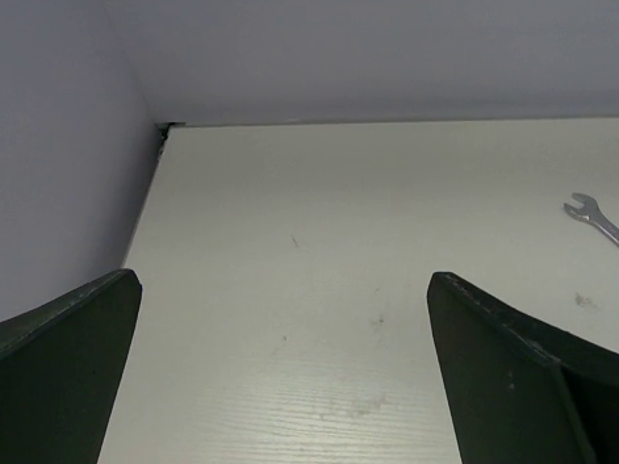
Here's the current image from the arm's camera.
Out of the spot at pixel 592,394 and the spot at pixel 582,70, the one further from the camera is the spot at pixel 582,70.
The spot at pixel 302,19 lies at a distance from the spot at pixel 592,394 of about 58.3 centimeters.
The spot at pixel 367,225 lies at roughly 57.3 centimeters from the camera.
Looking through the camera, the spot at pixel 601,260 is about 51.3 centimeters away.
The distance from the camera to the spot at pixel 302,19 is 58.4 centimeters.
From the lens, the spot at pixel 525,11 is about 55.4 centimeters away.
